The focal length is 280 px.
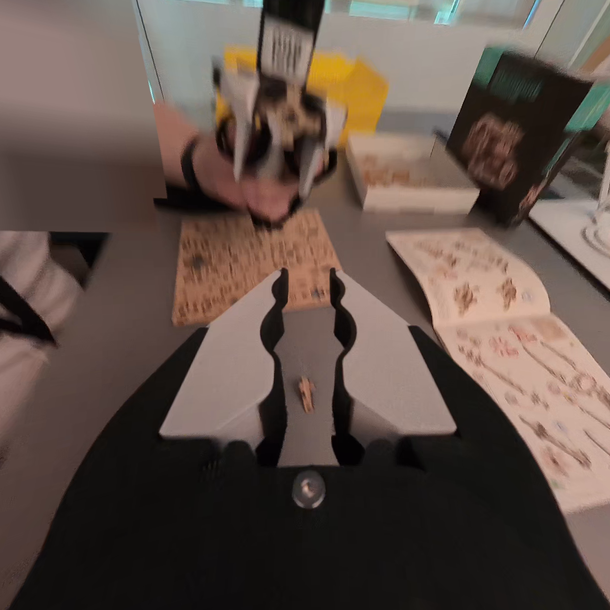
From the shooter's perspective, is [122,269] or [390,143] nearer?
[122,269]

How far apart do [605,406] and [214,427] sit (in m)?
0.33

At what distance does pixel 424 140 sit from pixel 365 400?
57.9cm

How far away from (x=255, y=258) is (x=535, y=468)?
0.998 ft

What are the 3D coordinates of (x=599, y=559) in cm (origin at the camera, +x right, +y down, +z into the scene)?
(18.6, 16.0, 17.7)

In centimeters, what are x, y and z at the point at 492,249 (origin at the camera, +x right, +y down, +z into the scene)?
(23.9, -7.0, 34.5)

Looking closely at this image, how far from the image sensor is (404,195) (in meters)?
0.39

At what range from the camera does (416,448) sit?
6.1 centimetres

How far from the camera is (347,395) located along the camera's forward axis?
7.2 centimetres

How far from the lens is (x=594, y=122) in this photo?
288mm

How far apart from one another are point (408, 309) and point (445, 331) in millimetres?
42

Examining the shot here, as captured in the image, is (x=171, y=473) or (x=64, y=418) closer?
(x=171, y=473)

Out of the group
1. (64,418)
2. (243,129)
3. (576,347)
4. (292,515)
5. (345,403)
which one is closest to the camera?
(292,515)

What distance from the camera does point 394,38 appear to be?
224.2 centimetres

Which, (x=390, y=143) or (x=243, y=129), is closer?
(x=243, y=129)

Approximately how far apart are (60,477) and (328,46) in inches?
120.53

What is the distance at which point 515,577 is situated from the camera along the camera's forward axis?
0.135ft

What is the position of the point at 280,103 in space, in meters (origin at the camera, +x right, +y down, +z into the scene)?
(-0.011, -0.094, 0.127)

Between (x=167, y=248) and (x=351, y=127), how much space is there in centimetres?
39.2

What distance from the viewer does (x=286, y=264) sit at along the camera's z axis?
32.6 centimetres

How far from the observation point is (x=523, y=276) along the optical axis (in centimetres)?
30.7

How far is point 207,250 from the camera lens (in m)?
0.33

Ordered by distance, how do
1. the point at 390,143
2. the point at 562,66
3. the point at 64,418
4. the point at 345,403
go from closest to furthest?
the point at 345,403
the point at 64,418
the point at 562,66
the point at 390,143
